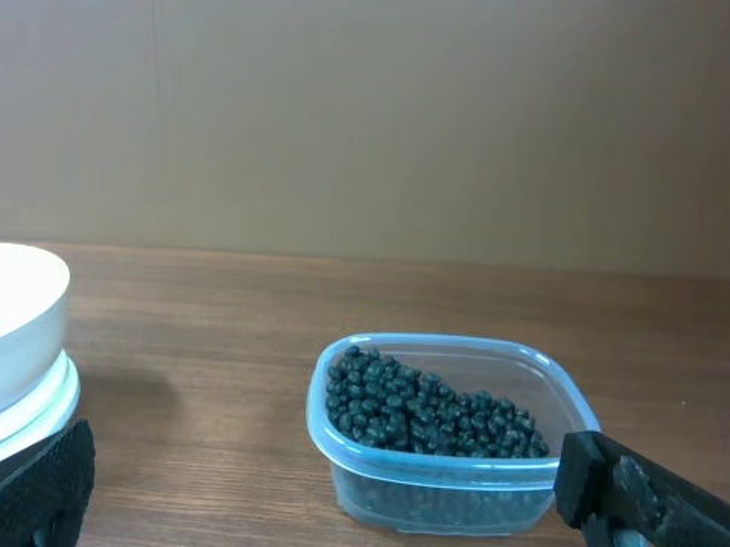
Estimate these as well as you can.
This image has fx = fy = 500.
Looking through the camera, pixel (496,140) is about 58.0 cm away.
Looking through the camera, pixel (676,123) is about 57.7 cm away.
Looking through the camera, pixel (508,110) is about 56.6 cm away.
